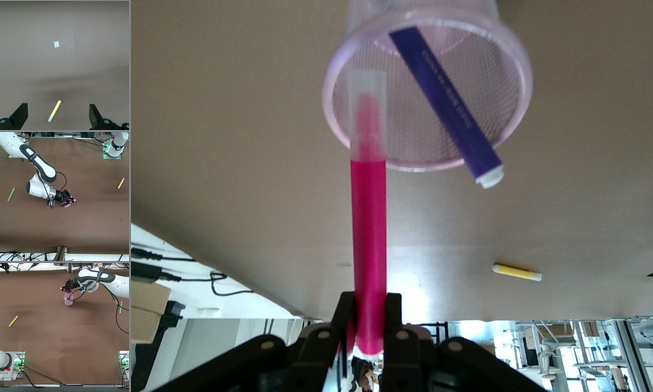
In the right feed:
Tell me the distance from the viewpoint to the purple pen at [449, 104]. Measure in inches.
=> about 5.6 inches
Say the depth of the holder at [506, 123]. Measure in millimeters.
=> about 144 millimeters
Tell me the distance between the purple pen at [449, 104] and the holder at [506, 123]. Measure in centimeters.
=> about 2.7 centimeters
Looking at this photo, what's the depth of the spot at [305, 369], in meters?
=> about 0.093 meters
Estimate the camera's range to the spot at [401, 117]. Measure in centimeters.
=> about 19.2 centimeters
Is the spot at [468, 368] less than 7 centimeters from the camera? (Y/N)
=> N
